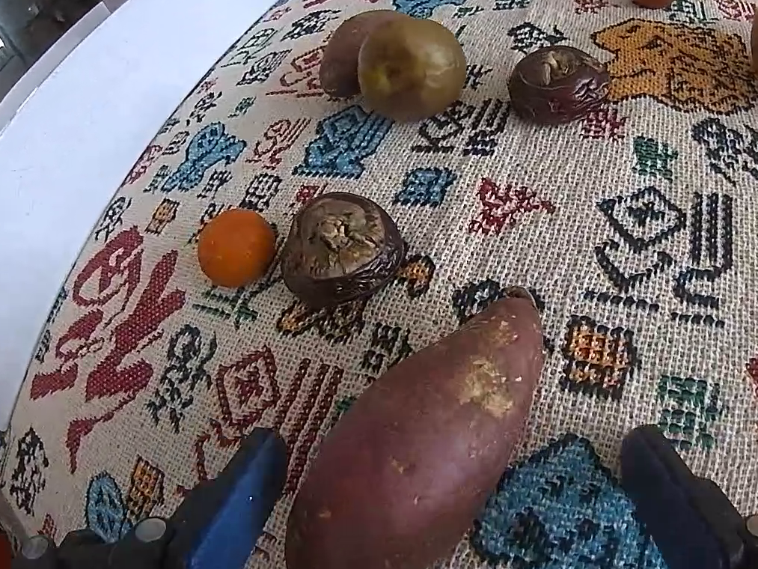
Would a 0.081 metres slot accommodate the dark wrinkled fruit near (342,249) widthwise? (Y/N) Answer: Y
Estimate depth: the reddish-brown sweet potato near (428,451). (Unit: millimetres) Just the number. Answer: 95
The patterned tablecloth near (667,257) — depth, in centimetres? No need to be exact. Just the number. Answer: 14
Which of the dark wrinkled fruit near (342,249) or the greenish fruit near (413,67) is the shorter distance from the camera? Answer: dark wrinkled fruit
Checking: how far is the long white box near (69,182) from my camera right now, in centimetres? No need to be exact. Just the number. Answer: 21
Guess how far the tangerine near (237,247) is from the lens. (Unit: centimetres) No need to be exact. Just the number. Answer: 16
